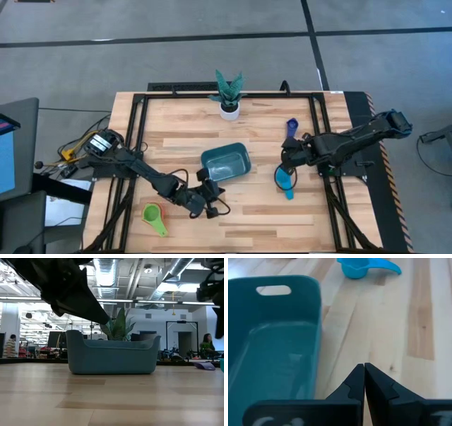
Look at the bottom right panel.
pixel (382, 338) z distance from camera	0.238 meters.
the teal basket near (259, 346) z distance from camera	0.240 meters.
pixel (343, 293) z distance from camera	0.309 meters.
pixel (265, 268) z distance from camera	0.398 meters.
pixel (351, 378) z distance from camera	0.078 meters.
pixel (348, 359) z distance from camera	0.221 meters.
